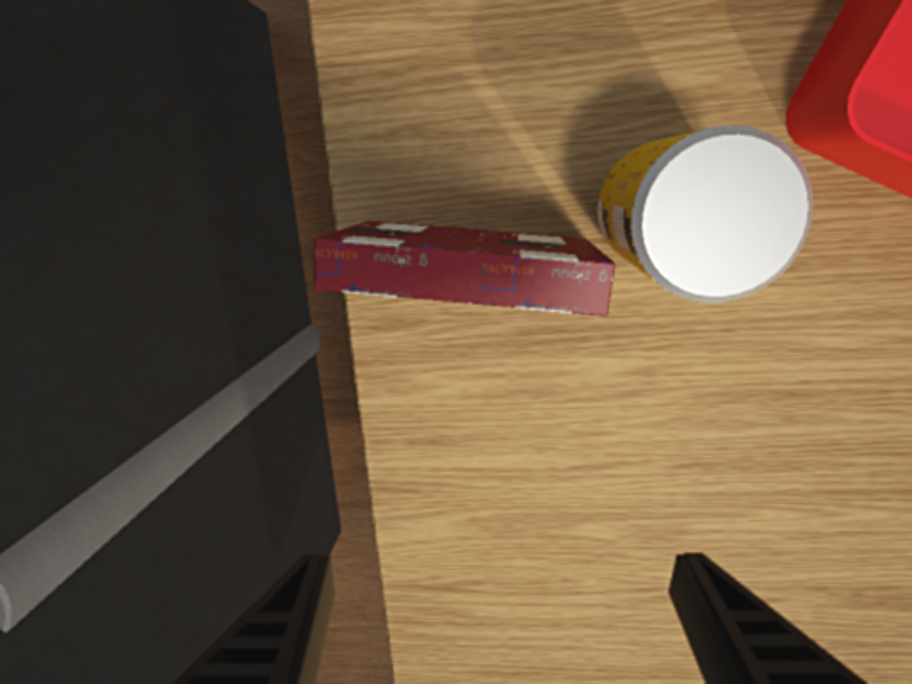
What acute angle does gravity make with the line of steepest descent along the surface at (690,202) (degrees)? 90
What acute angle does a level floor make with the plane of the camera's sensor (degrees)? 17
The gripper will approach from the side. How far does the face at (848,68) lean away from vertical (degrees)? 0
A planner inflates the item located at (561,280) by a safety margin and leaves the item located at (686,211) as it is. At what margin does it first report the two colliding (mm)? 10
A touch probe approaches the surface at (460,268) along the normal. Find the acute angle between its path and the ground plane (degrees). 90
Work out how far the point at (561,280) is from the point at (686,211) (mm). 59
